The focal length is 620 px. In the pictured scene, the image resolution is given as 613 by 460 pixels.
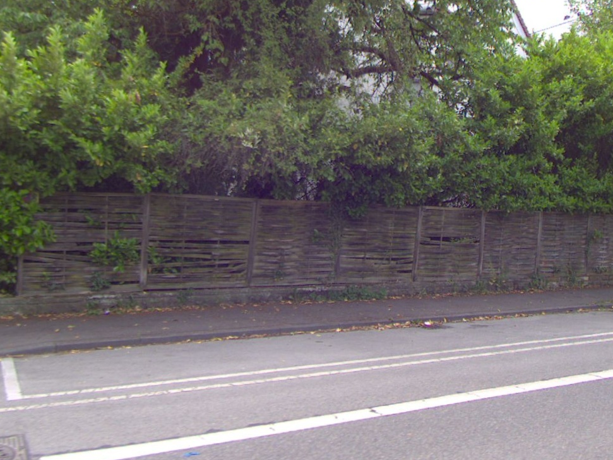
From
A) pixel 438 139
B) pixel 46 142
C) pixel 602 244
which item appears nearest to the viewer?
pixel 46 142

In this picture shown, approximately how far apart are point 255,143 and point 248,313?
2.51 m

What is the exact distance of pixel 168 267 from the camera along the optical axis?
416 inches

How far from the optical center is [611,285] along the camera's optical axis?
46.7ft

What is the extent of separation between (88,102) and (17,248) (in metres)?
2.26

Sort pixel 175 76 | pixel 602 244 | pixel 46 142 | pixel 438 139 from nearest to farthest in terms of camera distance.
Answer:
1. pixel 46 142
2. pixel 175 76
3. pixel 438 139
4. pixel 602 244

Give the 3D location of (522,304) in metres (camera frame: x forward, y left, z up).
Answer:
(11.61, -4.10, -1.35)

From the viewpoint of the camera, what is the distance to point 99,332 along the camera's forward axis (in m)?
8.17

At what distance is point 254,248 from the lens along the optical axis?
35.5 feet

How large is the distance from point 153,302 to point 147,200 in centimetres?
155

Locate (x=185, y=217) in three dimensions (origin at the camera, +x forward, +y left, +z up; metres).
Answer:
(10.25, 1.95, 0.20)

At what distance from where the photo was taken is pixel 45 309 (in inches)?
364

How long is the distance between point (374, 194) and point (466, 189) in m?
2.14

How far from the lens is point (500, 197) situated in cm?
1297

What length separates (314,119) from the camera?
1053 centimetres

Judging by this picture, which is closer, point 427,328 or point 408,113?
point 427,328

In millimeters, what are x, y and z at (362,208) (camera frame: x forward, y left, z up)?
(11792, -1062, 393)

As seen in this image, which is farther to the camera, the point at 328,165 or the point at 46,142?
the point at 328,165

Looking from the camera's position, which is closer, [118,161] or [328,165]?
[118,161]

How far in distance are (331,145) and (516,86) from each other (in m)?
5.45

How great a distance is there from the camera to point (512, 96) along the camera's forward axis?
1308 cm

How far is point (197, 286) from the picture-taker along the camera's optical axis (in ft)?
33.9

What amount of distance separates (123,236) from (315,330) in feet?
10.8
